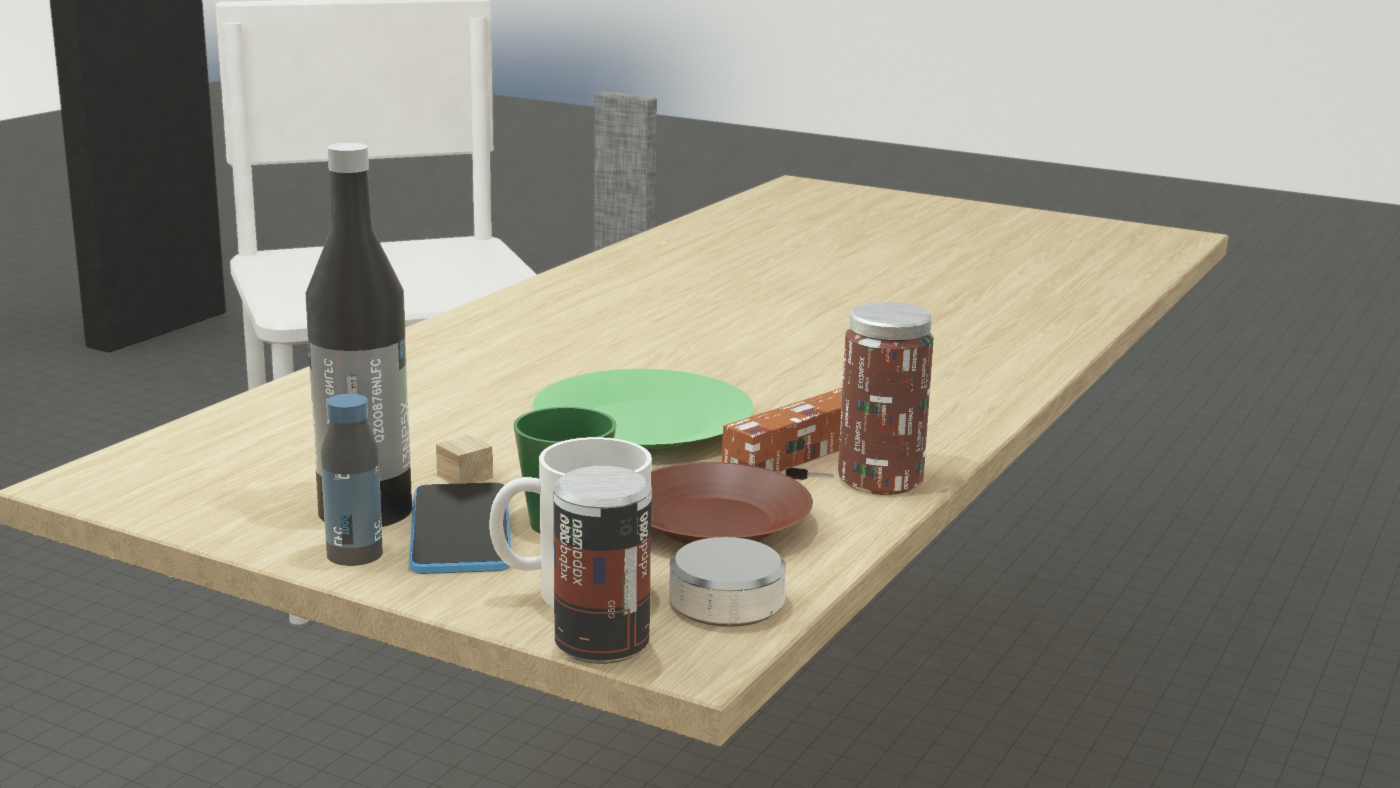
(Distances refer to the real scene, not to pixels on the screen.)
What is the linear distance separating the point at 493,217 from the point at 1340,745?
3157mm

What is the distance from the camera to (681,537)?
1.31 meters

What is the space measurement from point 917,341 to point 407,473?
0.43 metres

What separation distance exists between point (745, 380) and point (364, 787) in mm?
769

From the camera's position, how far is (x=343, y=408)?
1.25m

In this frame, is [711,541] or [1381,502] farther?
[1381,502]

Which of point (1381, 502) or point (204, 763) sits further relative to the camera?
point (1381, 502)

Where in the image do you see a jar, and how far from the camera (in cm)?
(885, 397), 140.0 cm

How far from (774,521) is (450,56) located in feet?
5.02

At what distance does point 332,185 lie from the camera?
4.202 ft

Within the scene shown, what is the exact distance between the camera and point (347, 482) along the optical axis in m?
1.26

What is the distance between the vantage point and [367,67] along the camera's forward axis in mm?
2636

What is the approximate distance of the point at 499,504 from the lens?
47.60 inches

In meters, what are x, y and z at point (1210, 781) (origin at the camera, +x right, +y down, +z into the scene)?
(0.645, 0.490, 2.128)

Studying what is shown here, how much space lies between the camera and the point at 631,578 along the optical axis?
1128 millimetres

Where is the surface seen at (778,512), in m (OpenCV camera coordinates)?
(0.064, 0.097, 1.376)

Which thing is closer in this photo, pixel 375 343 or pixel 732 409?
pixel 375 343

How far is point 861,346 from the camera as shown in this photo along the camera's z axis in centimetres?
139.6
